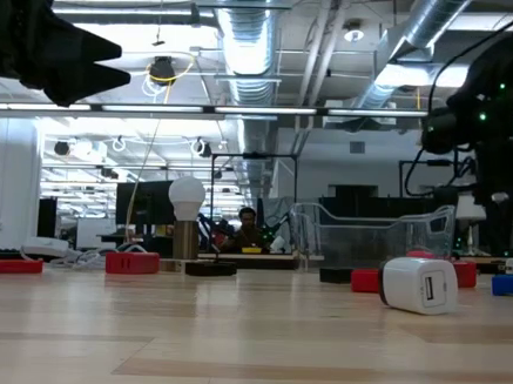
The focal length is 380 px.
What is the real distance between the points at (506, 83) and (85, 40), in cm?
55.7
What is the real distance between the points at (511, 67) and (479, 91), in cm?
4.8
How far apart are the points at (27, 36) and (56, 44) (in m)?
0.03
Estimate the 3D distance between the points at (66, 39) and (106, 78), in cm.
8.0
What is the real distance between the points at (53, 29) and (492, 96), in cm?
59.2
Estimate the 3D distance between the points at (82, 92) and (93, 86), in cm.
1.4
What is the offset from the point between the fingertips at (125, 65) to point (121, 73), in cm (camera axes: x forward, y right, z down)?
2.9, -1.4, -0.2
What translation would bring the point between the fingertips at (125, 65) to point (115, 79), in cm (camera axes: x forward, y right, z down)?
2.8, -2.0, 0.5
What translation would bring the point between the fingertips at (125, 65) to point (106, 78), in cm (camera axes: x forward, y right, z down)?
2.7, -3.0, 0.4
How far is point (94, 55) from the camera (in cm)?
35.9
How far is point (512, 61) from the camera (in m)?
0.53
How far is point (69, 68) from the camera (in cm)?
42.9
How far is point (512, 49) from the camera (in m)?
0.53
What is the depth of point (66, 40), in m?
0.35
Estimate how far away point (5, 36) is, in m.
0.30
